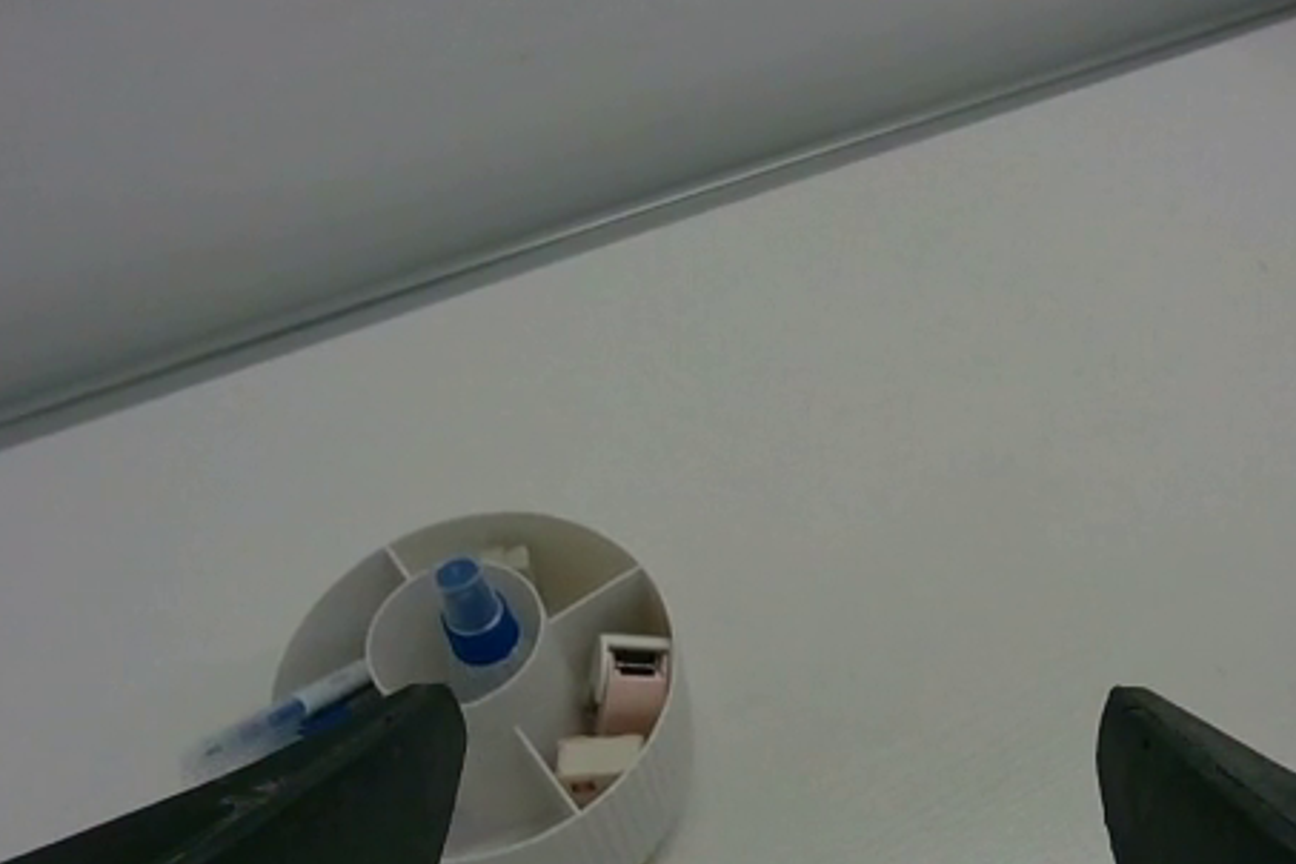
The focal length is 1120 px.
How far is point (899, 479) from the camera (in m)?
0.57
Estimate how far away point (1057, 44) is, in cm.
82.8
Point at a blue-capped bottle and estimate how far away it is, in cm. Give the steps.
Pixel: (482, 633)
Endpoints: (445, 631), (516, 620)
Size in the image = sqrt((516 - 445)^2 + (631 - 620)^2) = 72 px
Physical size: about 2.3 cm
Depth = focal length * physical size / size in the image = 1120 * 2.3 / 72 = 35.8 cm
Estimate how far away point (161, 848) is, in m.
0.09
